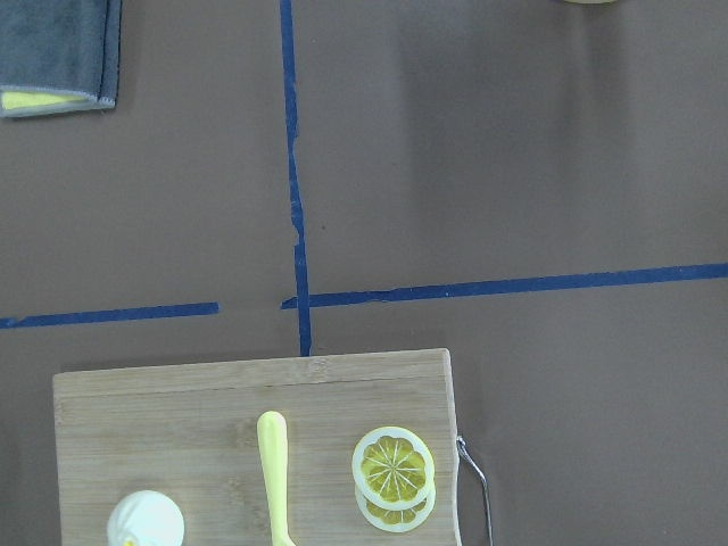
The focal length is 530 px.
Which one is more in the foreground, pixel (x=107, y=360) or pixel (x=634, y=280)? Measured from the camera, the closer of pixel (x=107, y=360) and pixel (x=634, y=280) is pixel (x=634, y=280).
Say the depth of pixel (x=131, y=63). Pixel (x=131, y=63) sits 45.2 cm from the camera.
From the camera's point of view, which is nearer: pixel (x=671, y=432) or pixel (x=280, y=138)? When pixel (x=671, y=432) and pixel (x=280, y=138) are compared by distance to the camera, the closer is pixel (x=671, y=432).
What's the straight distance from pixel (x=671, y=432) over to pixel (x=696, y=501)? The Euclidean distance from pixel (x=671, y=432) to pixel (x=696, y=501) measures 4.8 cm.
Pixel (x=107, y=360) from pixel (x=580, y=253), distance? The distance separating pixel (x=107, y=360) and pixel (x=580, y=253) is roughly 39.1 cm.
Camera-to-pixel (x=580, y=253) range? The scene depth at pixel (x=580, y=253) is 37.8 cm.
